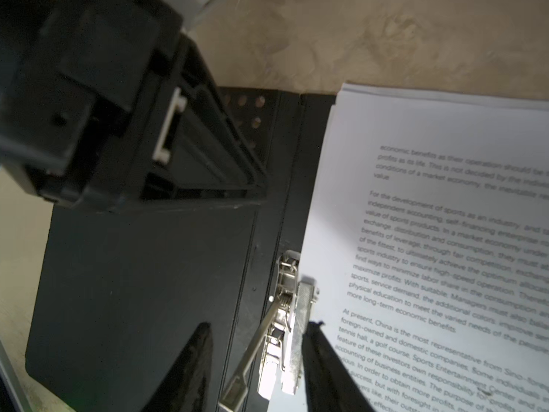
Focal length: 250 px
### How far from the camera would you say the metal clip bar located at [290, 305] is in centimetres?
18.1 centimeters

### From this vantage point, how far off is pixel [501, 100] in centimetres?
15.1 centimeters

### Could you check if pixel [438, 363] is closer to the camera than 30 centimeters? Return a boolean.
true

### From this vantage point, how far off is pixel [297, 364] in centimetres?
17.9 centimeters

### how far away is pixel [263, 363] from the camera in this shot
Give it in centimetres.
18.6 centimeters

